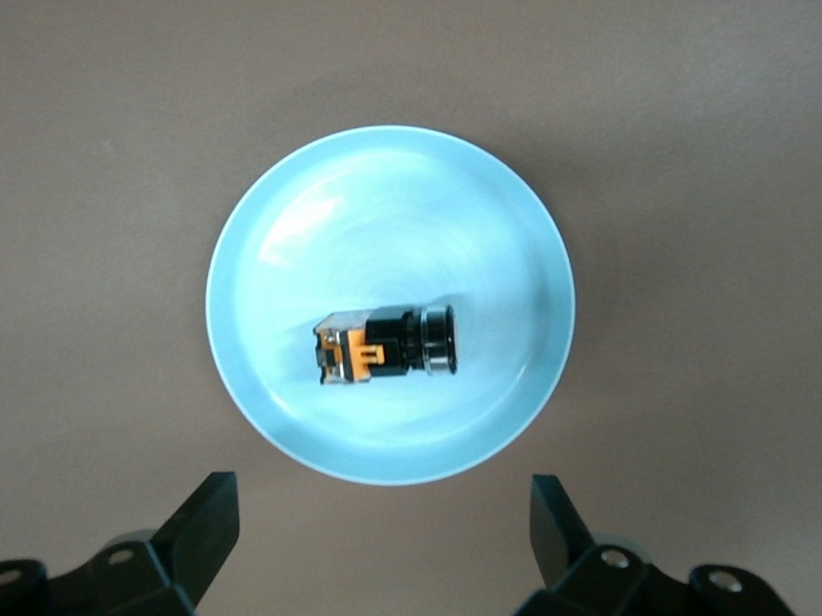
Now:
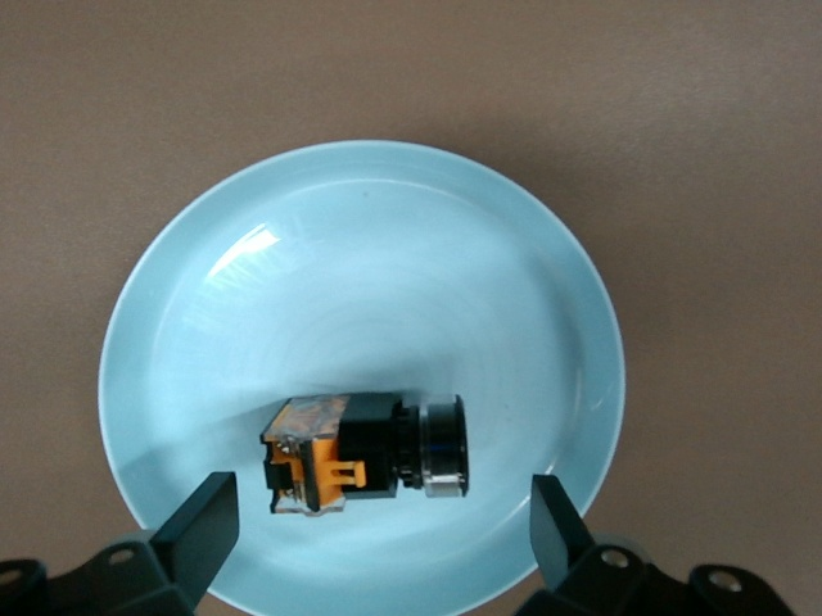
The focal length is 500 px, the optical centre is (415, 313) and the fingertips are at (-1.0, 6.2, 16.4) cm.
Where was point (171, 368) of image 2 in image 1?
[252, 291]
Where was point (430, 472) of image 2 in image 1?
[429, 356]
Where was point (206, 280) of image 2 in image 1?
[274, 229]
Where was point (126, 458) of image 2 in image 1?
[224, 347]
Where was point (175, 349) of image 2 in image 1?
[254, 278]
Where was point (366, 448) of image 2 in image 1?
[384, 339]
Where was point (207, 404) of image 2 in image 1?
[277, 316]
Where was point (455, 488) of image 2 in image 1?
[446, 367]
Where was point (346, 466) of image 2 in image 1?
[370, 349]
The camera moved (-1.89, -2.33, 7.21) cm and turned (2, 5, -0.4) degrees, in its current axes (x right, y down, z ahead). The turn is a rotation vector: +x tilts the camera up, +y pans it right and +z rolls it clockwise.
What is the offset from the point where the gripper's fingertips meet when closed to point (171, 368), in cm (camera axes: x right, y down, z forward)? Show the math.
In image 1: (252, 291)
Lens distortion: small
With the camera's turn undone = (252, 291) rotated by (-2, -5, 0.4) degrees = (202, 307)
Disparity in y = 307 − 368 = -61 px
Pixels from centre = 307 − 313 = -6 px
Depth = (focal length × move down − pixels from centre × move ahead) / disparity = (500 × (-2.33) − (-6) × 7.21) / (-61) = (-1165 − (-43.26)) / (-61) = -1121.74 / (-61) = 18.4 cm
Right of the camera = (x − centre x) × depth / focal length = (171 − 415) × 18.4 / 500 = -9.0 cm
Down from the camera = (y − centre y) × depth / focal length = (368 − 313) × 18.4 / 500 = 2.0 cm
From the fingertips = (right, down, depth) − fingertips = (-9.0, 2.0, 18.4) − (-1.0, 6.2, 16.4) = (-8.0, -4.2, 2.0) cm
Between the fingers? no
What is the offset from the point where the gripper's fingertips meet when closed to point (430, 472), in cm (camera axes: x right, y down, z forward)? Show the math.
In image 1: (429, 356)
Lens distortion: small
With the camera's turn undone = (429, 356) rotated by (-2, -5, 0.4) degrees = (385, 374)
Disparity in y = 374 − 472 = -98 px
Pixels from centre = 374 − 313 = 61 px
Depth = (focal length × move down − pixels from centre × move ahead) / disparity = (500 × (-2.33) − 61 × 7.21) / (-98) = (-1165 − 439.81) / (-98) = -1604.81 / (-98) = 16.4 cm
Right of the camera = (x − centre x) × depth / focal length = (430 − 415) × 16.4 / 500 = 0.5 cm
Down from the camera = (y − centre y) × depth / focal length = (472 − 313) × 16.4 / 500 = 5.2 cm
From the fingertips = (right, down, depth) − fingertips = (0.5, 5.2, 16.4) − (-1.0, 6.2, 16.4) = (1.5, -1.0, 0.0) cm
Between the fingers? yes
